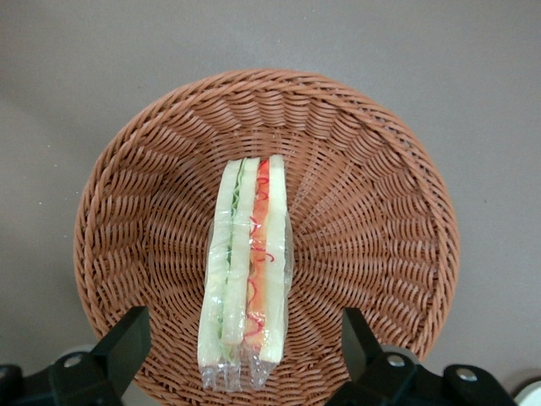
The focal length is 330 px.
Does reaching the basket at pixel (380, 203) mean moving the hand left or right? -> Easy: right.
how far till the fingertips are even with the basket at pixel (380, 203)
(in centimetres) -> Roughly 13.1 cm.
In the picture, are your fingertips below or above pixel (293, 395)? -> The fingertips appear above pixel (293, 395) in the picture.
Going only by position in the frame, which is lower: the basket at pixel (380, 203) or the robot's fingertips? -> The robot's fingertips are lower in the frame.
